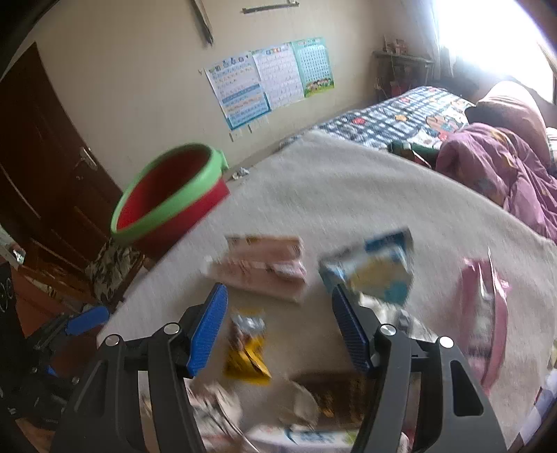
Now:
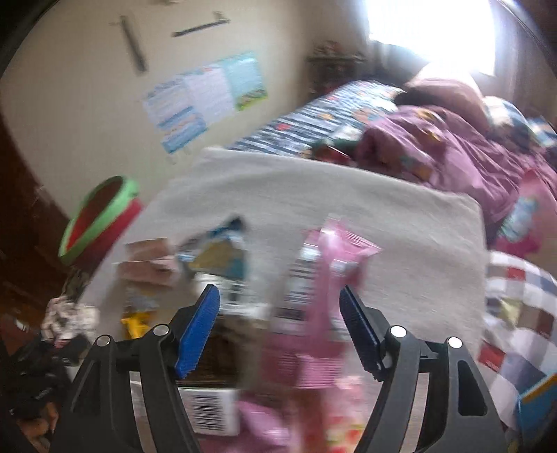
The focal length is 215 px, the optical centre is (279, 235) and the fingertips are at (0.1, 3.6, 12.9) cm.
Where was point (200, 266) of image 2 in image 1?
[355, 284]
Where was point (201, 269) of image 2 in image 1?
[356, 288]
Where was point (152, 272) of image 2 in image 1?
[272, 280]
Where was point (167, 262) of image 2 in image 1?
[298, 271]
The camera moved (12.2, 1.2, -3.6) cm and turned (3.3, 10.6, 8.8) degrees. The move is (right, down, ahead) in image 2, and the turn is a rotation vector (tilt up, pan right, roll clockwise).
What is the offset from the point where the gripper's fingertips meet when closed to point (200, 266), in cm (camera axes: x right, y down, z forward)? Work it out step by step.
Match in image 1: (355, 284)
Lens distortion: too large to triangulate
Depth: about 21.0 cm
Right of the camera: about -8.2 cm
Down from the camera: about 3.2 cm
From the fingertips = (right, down, depth) - fingertips = (-8.2, 3.2, 21.0) - (0.1, 3.6, 12.9) = (-8.3, -0.4, 8.1) cm
Between the fingers? no
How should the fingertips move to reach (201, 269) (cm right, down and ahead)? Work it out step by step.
Match in image 1: (356, 288)
Lens distortion: too large to triangulate
Depth: about 20.9 cm
Right of the camera: about -8.1 cm
Down from the camera: about 3.6 cm
From the fingertips = (right, down, depth) - fingertips = (-8.1, 3.6, 20.9) - (0.1, 3.6, 12.9) = (-8.2, 0.0, 8.0) cm
Between the fingers? no
